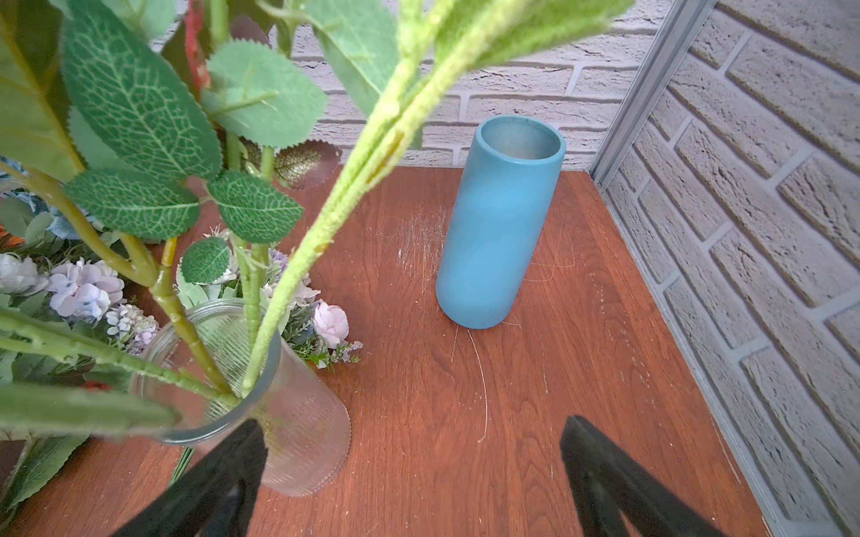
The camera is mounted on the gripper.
How much jaw opening does the blue vase at <473, 258> require?
a) 3.8 centimetres
b) 8.0 centimetres
b)
Work out how long the blue vase at <473, 258> is.
a) 21.9 centimetres
b) 32.3 centimetres
c) 14.9 centimetres
a)
